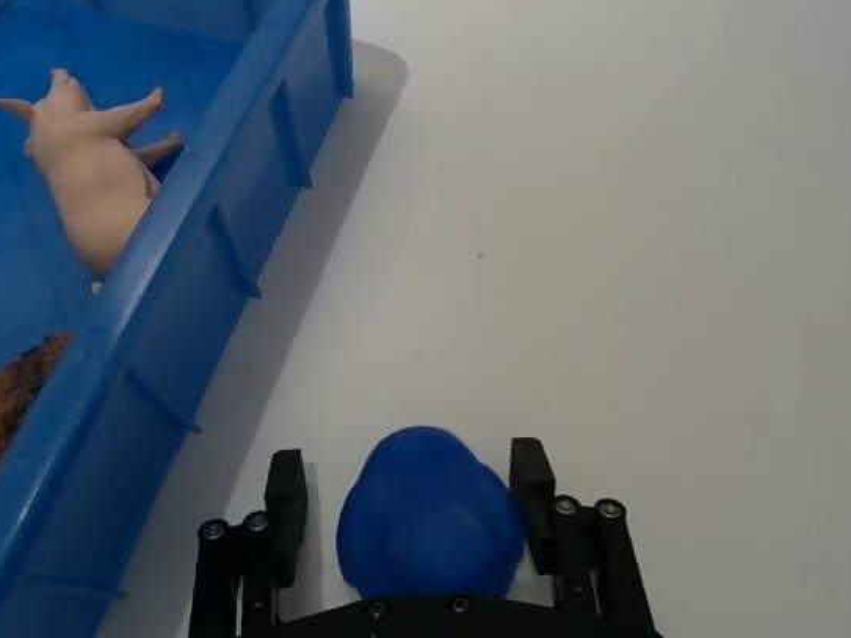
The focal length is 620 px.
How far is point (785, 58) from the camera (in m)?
0.25
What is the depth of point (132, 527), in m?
0.17
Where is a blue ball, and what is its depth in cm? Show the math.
Pixel: (428, 511)
Edges: (340, 513), (517, 511)
Apparent size = √((517 − 340)² + (513 − 511)²) = 177 px
Actual size ≈ 4.5 cm
Depth = focal length × actual size / apparent size = 620 × 4.5 / 177 = 15.8 cm
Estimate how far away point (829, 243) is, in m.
0.21
